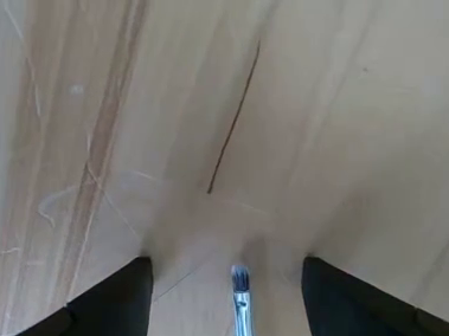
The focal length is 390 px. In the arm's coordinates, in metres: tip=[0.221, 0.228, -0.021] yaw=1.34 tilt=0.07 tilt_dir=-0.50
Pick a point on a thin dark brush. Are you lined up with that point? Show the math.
Thin dark brush: pixel (239, 272)
Where the gripper would land: (231, 275)
Gap right in the picture ≈ 0.001 m
Gap up in the picture ≈ 0.008 m
Picture right, in the arm's axes = (cos(yaw), sin(yaw)) = (cos(1.34), sin(1.34)) = (0.229, 0.973)
Picture up, in the arm's axes = (-sin(yaw), cos(yaw)) = (-0.973, 0.229)
Move = gap right × picture right + gap up × picture up = 0.001 × (0.229, 0.973) + 0.008 × (-0.973, 0.229) = (-0.008, 0.003) m
Goal = tip + move = (0.221, 0.228) + (-0.008, 0.003) = (0.213, 0.231) m
Distance to move = √((-0.008)² + 0.003²) = 0.009 m
Lined up (within 0.02 m)? 0.009 < 0.02, so yes
